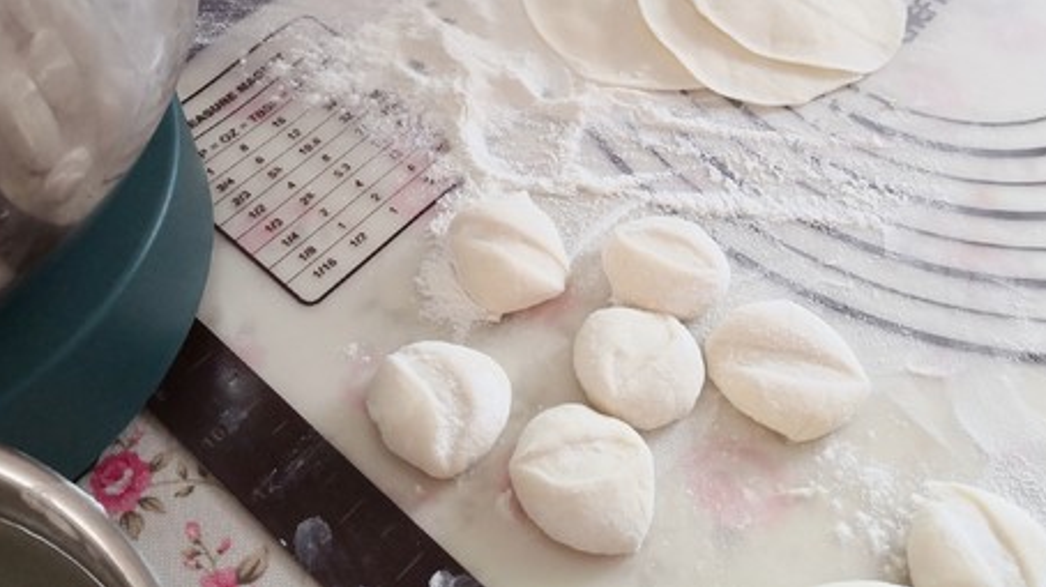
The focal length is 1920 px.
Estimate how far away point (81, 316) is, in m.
0.626
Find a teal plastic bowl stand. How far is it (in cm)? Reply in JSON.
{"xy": [72, 323], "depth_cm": 62.4}
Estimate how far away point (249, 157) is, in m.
0.729
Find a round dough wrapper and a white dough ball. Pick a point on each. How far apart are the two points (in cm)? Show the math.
Round dough wrapper: at (726, 51), depth: about 76.5 cm
White dough ball: at (786, 369), depth: about 65.0 cm
Offset across the image: about 10.9 cm
Depth offset = 76.5 - 65.0 = 11.5 cm
Distance = sqrt(offset across the image^2 + depth offset^2) = sqrt(10.9^2 + 11.5^2) = 15.8 cm
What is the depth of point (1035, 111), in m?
0.746
